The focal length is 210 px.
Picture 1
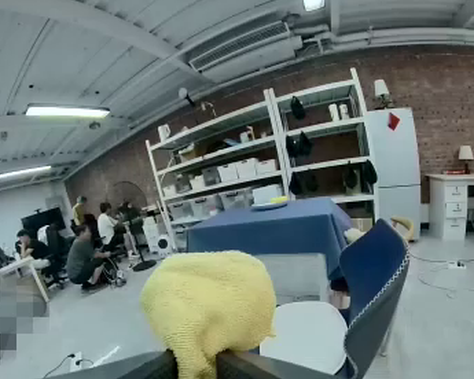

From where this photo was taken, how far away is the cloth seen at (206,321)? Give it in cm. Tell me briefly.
Roughly 9 centimetres.
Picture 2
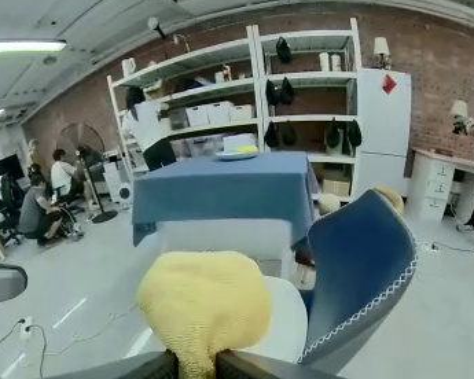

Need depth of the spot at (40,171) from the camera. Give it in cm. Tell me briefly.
Looks like 282 centimetres.
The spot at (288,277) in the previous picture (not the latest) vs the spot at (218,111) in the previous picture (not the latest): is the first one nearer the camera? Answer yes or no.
yes
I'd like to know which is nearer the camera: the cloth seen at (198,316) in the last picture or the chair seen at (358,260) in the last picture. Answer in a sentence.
The cloth is nearer.
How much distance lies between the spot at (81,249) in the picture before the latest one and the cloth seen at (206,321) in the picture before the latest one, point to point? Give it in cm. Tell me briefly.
Around 308 centimetres.
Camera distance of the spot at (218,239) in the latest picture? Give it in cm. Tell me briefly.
Maybe 190 centimetres.
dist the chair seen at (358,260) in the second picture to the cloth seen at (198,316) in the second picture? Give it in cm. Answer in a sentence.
I'd say 41 centimetres.
